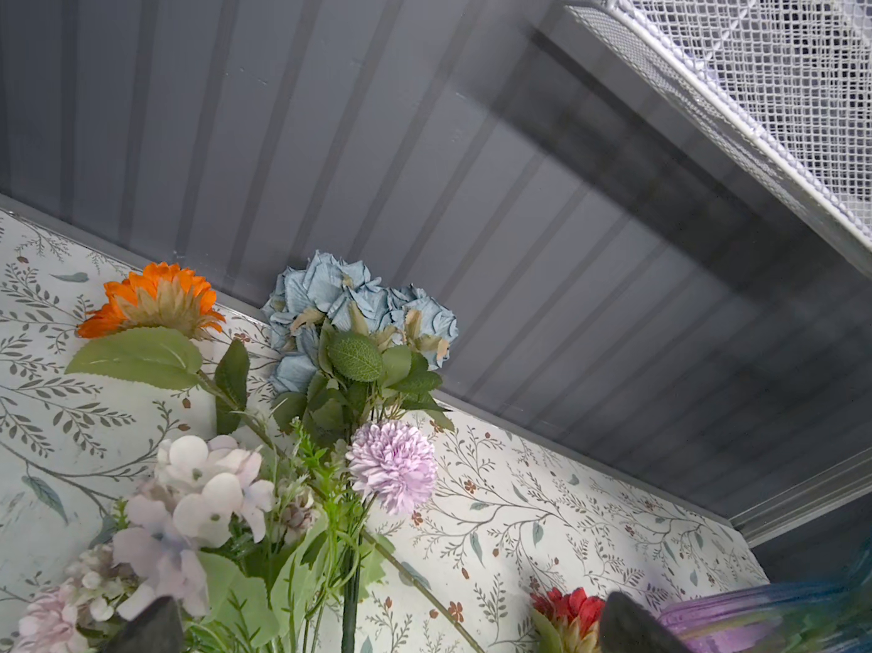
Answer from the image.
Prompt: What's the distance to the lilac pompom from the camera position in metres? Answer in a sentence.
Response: The lilac pompom sits about 0.264 m away.

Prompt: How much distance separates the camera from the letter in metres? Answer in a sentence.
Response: I can't tell, because I don't see any letter.

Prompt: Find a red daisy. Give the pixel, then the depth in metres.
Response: [567, 609], 0.357 m

